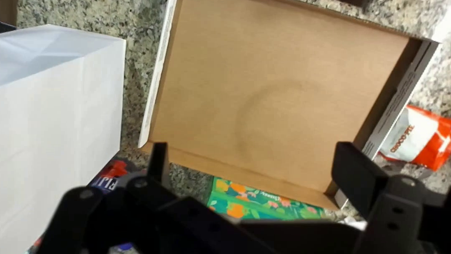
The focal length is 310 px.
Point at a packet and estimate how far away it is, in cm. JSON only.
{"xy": [418, 138], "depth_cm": 48.8}
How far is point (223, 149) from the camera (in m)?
0.592
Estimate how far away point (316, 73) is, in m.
0.510
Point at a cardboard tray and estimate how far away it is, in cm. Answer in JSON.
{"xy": [269, 78], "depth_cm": 52.5}
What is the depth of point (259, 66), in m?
0.520
